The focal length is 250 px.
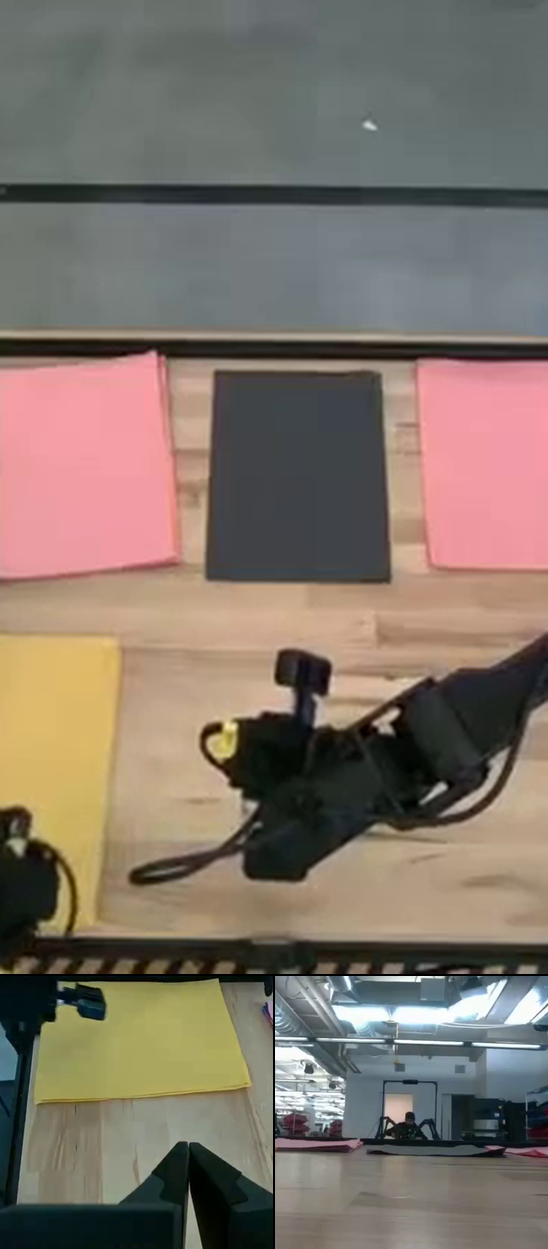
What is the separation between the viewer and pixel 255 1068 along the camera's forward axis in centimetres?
36.8

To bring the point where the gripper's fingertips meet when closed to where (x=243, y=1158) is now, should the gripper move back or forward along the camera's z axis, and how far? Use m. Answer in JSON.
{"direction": "forward", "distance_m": 0.201}

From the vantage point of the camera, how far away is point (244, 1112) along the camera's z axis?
0.34 m

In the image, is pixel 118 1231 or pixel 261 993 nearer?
pixel 118 1231

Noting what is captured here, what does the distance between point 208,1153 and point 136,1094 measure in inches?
10.68

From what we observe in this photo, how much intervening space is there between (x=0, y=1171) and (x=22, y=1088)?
11.5cm

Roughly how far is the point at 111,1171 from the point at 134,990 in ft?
1.07

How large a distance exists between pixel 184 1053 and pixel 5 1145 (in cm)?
27.8

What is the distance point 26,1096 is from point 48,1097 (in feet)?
0.10

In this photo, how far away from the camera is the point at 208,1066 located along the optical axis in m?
0.37

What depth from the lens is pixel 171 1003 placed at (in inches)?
16.94

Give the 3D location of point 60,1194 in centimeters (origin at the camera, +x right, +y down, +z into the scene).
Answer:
(-8.7, 9.7, 30.0)

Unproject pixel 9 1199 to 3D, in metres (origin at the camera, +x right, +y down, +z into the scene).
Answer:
(-0.144, 0.100, 0.302)

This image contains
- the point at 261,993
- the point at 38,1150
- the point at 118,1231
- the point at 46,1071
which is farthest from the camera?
the point at 261,993

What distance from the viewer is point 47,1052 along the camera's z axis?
38.8cm

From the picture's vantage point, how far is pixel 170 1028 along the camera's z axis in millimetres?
405

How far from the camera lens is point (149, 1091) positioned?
1.165 ft

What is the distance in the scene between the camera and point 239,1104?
0.34 metres

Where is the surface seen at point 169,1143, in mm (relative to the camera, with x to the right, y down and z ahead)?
(45, 41, 322)

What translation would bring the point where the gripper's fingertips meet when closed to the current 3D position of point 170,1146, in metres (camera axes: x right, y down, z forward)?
(0.020, 0.026, 0.213)

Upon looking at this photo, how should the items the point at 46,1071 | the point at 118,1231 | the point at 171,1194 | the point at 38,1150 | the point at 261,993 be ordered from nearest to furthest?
1. the point at 118,1231
2. the point at 171,1194
3. the point at 38,1150
4. the point at 46,1071
5. the point at 261,993

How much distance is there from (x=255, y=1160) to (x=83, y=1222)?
1.053 feet

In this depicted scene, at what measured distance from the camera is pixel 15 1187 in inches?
12.12

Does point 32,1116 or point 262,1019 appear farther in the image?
point 262,1019

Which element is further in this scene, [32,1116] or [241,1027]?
[241,1027]

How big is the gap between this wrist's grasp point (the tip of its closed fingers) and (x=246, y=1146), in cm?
24.3

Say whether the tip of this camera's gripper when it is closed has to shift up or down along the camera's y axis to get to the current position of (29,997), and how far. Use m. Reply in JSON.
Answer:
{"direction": "up", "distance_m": 0.130}
